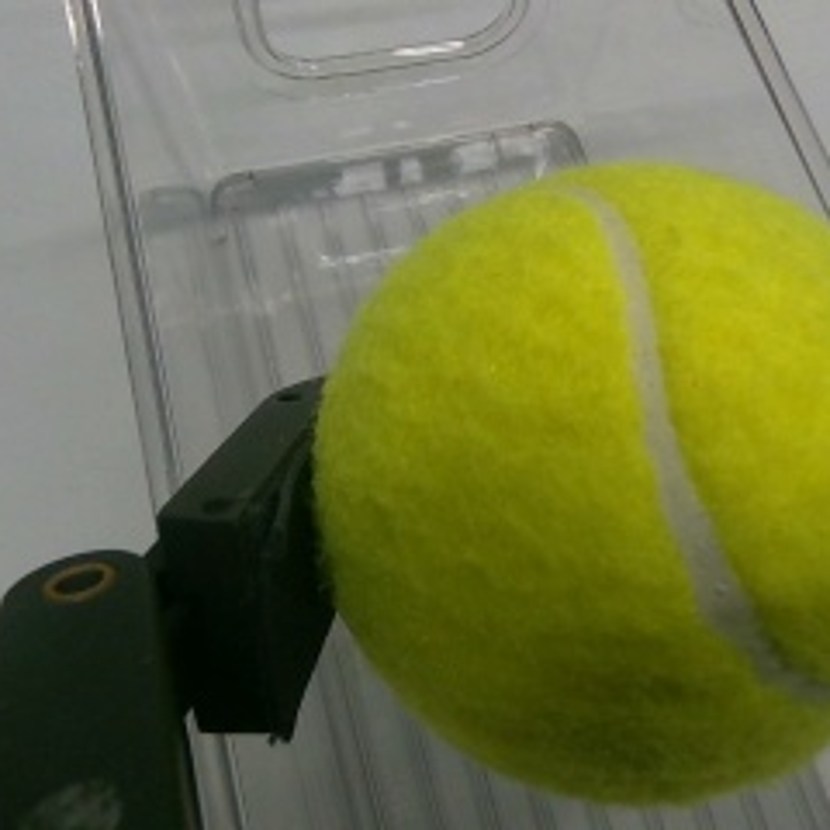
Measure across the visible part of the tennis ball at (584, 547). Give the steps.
Real size ≈ 6.1 cm
Opposite edges: (447, 738), (820, 223)
Size in pixels = √((820 - 447)² + (738 - 223)²) = 636 px
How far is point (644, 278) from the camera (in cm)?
6.3
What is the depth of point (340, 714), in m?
0.155
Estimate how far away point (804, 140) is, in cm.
21.2
